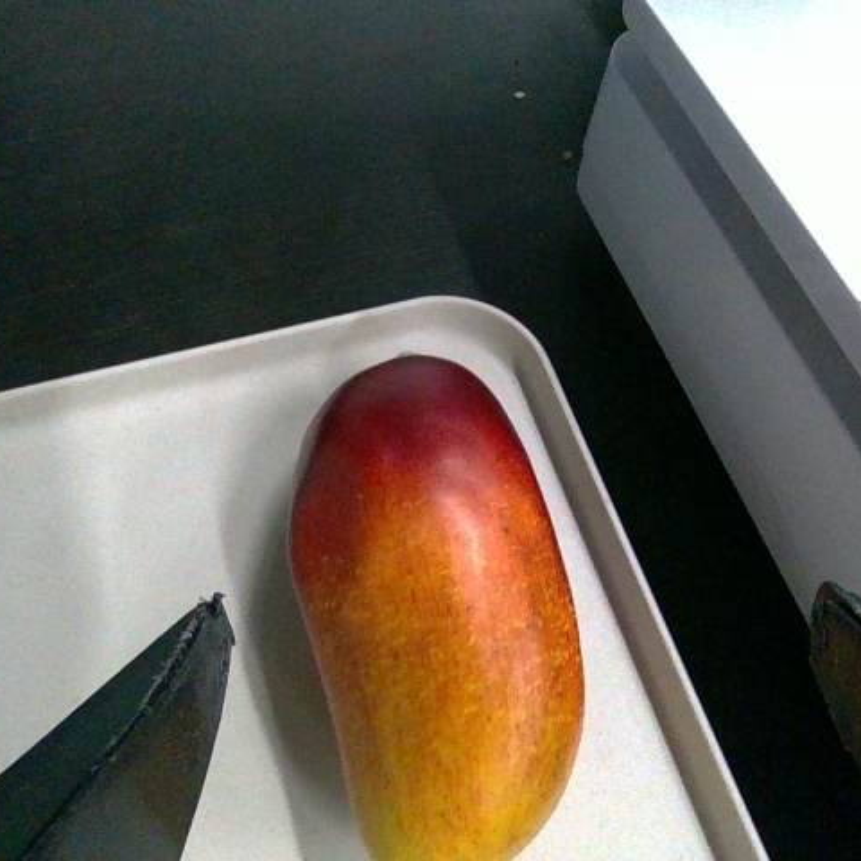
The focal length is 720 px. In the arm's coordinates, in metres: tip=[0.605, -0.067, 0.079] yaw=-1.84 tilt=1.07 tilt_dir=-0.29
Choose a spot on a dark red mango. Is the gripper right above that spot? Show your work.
Dark red mango: at (436, 610)
Going straight down, the gripper lands at: (495, 675)
Error right in the picture ≈ -0.010 m
Error up in the picture ≈ 0.012 m
Picture right, in the arm's axes = (cos(yaw), sin(yaw)) = (cos(-1.84), sin(-1.84)) = (-0.266, -0.964)
Picture up, in the arm's axes = (-sin(yaw), cos(yaw)) = (0.964, -0.266)
Move = error right × picture right + error up × picture up = -0.010 × (-0.266, -0.964) + 0.012 × (0.964, -0.266) = (0.014, 0.006) m
Target = tip + move = (0.605, -0.067) + (0.014, 0.006) = (0.619, -0.061) m
Length of the move = √(0.014² + 0.006²) = 0.015 m
Lined up (within 0.02 m)? 0.015 < 0.02, so yes
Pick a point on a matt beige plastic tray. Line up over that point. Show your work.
Matt beige plastic tray: at (26, 539)
Going straight down, the gripper lands at: (495, 675)
Error right in the picture ≈ -0.125 m
Error up in the picture ≈ 0.051 m
Picture right, in the arm's axes = (cos(yaw), sin(yaw)) = (cos(-1.84), sin(-1.84)) = (-0.266, -0.964)
Picture up, in the arm's axes = (-sin(yaw), cos(yaw)) = (0.964, -0.266)
Move = error right × picture right + error up × picture up = -0.125 × (-0.266, -0.964) + 0.051 × (0.964, -0.266) = (0.082, 0.107) m
Target = tip + move = (0.605, -0.067) + (0.082, 0.107) = (0.687, 0.040) m
Length of the move = √(0.082² + 0.107²) = 0.135 m
Lined up already (within 0.02 m)? 0.135 ≥ 0.02, so no
